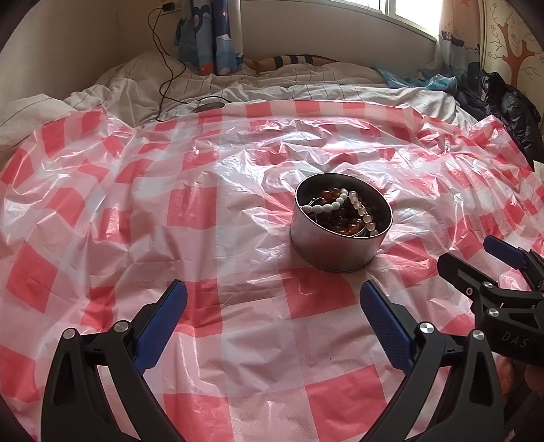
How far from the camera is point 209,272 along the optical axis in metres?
0.19

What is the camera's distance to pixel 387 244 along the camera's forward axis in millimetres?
208

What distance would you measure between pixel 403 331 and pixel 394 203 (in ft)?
0.72

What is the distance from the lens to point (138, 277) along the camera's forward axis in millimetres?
174

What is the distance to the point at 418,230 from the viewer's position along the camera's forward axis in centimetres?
21.3

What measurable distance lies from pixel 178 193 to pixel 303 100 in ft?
1.23

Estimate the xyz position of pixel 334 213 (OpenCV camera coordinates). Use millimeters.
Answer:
(64, -8, 212)

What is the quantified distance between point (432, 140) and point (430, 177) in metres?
0.26

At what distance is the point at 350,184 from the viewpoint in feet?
0.75

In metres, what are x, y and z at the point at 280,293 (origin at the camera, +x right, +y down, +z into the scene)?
(0.007, 0.060, 0.171)

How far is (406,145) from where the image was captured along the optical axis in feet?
1.29

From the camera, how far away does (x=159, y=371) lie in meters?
0.12

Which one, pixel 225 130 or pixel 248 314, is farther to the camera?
pixel 225 130

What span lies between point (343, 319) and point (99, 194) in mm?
341

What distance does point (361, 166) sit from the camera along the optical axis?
0.31 metres

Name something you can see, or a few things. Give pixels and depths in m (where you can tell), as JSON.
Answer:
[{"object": "black charger cable", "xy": [166, 65]}, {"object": "red-and-white checked plastic sheet", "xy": [134, 221], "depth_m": 0.212}, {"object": "round metal tin", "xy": [334, 251], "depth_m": 0.174}, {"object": "blue curtain", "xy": [211, 32]}]

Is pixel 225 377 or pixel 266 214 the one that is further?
pixel 266 214

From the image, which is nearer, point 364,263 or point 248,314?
point 248,314
